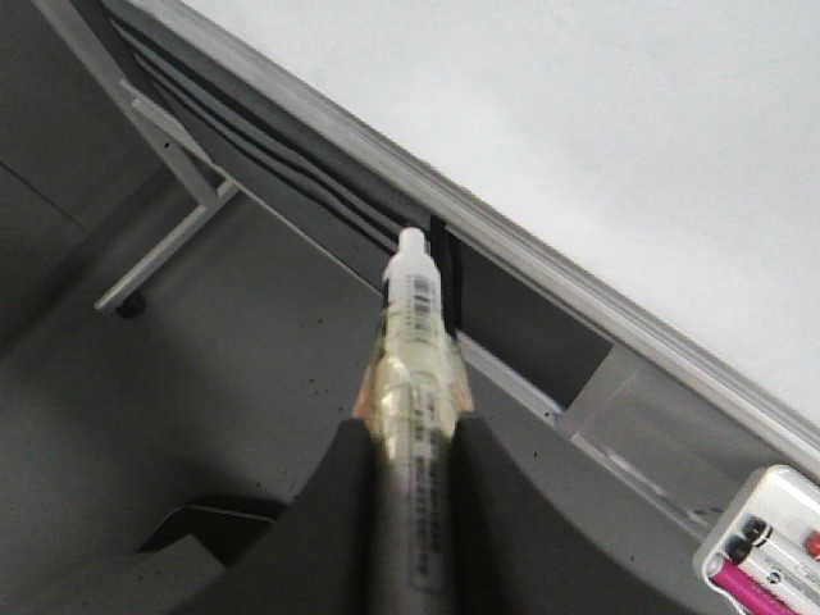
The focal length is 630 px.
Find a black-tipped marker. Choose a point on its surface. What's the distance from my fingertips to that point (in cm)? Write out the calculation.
Where the fingertips would meet: at (419, 464), depth ≈ 11.7 cm
Black-tipped marker: at (766, 575), depth ≈ 36.0 cm
Ahead = object depth - fingertip depth = 36.0 - 11.7 = 24.3 cm
Right of the fingertips ≈ 19.9 cm
Down from the fingertips ≈ 12.9 cm
Distance = √(ahead² + right² + down²) = √(24.3² + 19.9² + 12.9²) = 34.0 cm
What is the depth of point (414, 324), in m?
0.131
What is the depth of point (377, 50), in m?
0.295
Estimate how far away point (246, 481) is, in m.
1.092
